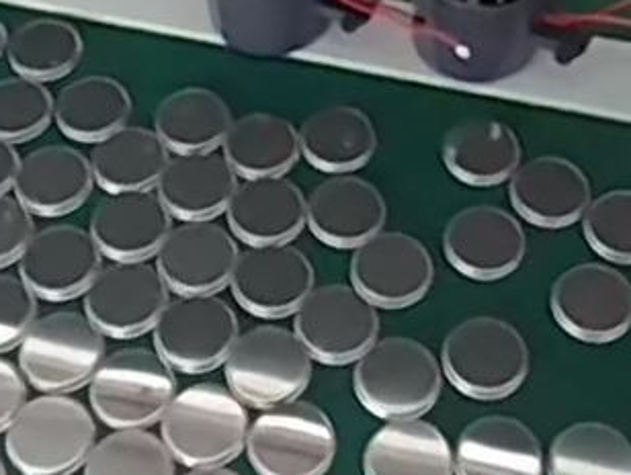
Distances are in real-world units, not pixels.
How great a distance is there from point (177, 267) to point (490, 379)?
0.126m

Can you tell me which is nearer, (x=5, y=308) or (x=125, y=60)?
(x=5, y=308)

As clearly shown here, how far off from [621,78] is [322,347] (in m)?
0.197

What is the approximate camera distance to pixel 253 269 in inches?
18.52

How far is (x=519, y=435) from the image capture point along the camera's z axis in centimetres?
43.4

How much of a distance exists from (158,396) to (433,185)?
138 mm

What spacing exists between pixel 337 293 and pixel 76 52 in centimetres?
16.3

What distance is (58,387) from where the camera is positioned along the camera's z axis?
449 mm

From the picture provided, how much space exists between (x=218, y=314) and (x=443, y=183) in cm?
10.6

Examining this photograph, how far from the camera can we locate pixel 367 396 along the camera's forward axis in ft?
1.466

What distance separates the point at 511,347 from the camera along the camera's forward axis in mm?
454

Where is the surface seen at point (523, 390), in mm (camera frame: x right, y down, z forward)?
(76, 55, 445)

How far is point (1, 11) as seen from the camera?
54.1cm

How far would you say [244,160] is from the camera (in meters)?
0.495

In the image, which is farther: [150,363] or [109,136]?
[109,136]

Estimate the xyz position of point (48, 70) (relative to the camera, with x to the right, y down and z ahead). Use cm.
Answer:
(-11.4, -7.1, 52.2)

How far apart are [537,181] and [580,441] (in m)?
0.110

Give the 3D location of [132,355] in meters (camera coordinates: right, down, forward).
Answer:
(-0.068, 0.044, 0.455)

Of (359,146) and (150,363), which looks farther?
(359,146)

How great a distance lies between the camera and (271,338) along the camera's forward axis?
45.7 cm

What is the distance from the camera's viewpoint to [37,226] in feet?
1.588
